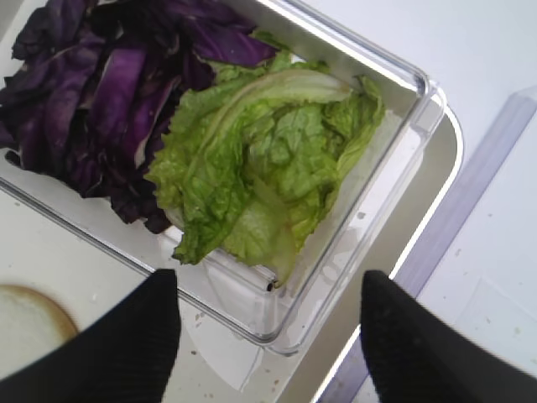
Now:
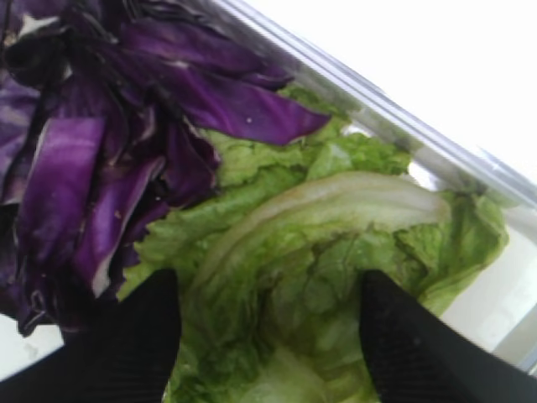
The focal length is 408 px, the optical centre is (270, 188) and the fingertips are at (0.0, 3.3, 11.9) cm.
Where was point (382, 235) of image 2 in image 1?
[313, 107]
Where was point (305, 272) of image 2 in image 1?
[270, 134]
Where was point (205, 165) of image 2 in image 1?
[207, 76]
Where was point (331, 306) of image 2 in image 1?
[287, 158]
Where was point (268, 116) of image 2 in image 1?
[244, 48]
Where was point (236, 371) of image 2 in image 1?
[230, 202]
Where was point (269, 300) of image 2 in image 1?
[249, 153]
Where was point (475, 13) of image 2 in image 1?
out of view
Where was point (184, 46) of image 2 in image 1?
[194, 6]
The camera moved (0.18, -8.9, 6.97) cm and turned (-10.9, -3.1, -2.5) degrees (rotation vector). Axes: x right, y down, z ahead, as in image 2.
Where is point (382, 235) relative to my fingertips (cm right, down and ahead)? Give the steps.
Same point in image 1: (313, 107)
Lens distortion: small
With the camera's turn undone = (313, 107) rotated by (10.9, 3.1, 2.5) degrees = (344, 24)
Shift in y = 24 - 235 = -211 px
Pixels from centre = 24 - 188 = -164 px
Depth = (focal length · move down - pixels from centre · move ahead) / shift = (408 · (-8.9) - (-164) · 6.97) / (-211) = (-3631.2 - (-1143.08)) / (-211) = -2488.12 / (-211) = 11.8 cm
Right of the camera = (x - centre x) · depth / focal length = (382 - 270) · 11.8 / 408 = 3.2 cm
Down from the camera = (y - centre y) · depth / focal length = (235 - 188) · 11.8 / 408 = 1.4 cm
From the fingertips = (right, down, depth) - fingertips = (3.2, 1.4, 11.8) - (0.0, 3.3, 11.9) = (3.2, -1.9, -0.1) cm
Is that point where the fingertips would close? no
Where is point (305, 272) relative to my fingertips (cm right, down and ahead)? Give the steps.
Same point in image 1: (270, 134)
Lens distortion: small
With the camera's turn undone = (270, 134) rotated by (10.9, 3.1, 2.5) degrees = (297, 52)
Shift in y = 52 - 272 = -220 px
Pixels from centre = 52 - 188 = -136 px
Depth = (focal length · move down - pixels from centre · move ahead) / shift = (408 · (-8.9) - (-136) · 6.97) / (-220) = (-3631.2 - (-947.92)) / (-220) = -2683.28 / (-220) = 12.2 cm
Right of the camera = (x - centre x) · depth / focal length = (305 - 270) · 12.2 / 408 = 1.0 cm
Down from the camera = (y - centre y) · depth / focal length = (272 - 188) · 12.2 / 408 = 2.5 cm
From the fingertips = (right, down, depth) - fingertips = (1.0, 2.5, 12.2) - (0.0, 3.3, 11.9) = (1.0, -0.8, 0.3) cm
Is that point where the fingertips would close? maybe
